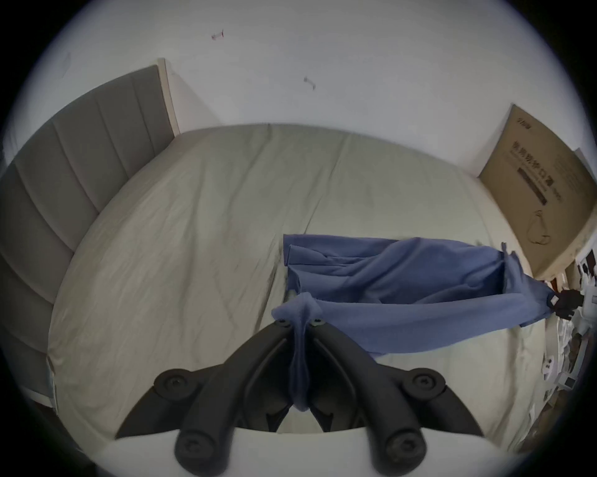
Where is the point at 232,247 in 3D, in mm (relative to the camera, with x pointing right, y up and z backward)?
(-94, -11, -239)

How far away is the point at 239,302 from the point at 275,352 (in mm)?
142

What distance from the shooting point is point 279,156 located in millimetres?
399

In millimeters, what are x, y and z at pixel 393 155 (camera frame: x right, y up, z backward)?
(306, 273, -481)

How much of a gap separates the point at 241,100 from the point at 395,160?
58.5 centimetres

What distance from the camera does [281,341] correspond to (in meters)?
0.077

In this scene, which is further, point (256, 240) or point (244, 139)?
point (244, 139)

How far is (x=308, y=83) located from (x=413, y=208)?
524 millimetres

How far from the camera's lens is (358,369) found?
5.3cm

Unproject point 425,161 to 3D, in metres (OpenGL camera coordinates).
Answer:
(0.475, 0.292, -0.511)

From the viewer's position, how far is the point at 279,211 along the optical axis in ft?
0.940

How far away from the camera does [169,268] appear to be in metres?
0.210

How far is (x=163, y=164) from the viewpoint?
38.8 cm

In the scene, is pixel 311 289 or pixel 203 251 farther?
pixel 203 251

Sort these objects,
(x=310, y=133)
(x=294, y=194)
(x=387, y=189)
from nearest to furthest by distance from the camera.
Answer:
1. (x=294, y=194)
2. (x=387, y=189)
3. (x=310, y=133)

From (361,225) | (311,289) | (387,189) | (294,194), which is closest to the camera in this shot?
(311,289)

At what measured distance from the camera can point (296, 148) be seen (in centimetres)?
42.9

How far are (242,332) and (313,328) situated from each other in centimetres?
12.8

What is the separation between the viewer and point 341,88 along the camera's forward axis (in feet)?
1.461

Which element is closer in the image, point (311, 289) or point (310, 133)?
point (311, 289)

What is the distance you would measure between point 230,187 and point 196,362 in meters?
0.295

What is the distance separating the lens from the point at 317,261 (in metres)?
0.222

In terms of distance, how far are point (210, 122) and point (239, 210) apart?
1.926 feet
